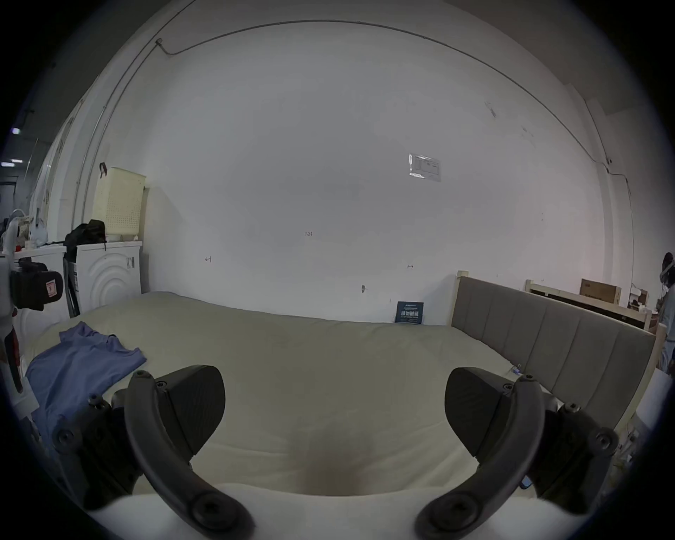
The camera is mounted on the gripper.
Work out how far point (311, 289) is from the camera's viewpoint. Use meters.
1.113
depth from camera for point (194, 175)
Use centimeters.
99.9
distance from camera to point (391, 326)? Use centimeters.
103.2
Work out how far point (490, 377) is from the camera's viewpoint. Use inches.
2.4
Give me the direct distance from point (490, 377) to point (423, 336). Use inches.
36.8
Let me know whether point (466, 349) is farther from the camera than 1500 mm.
no
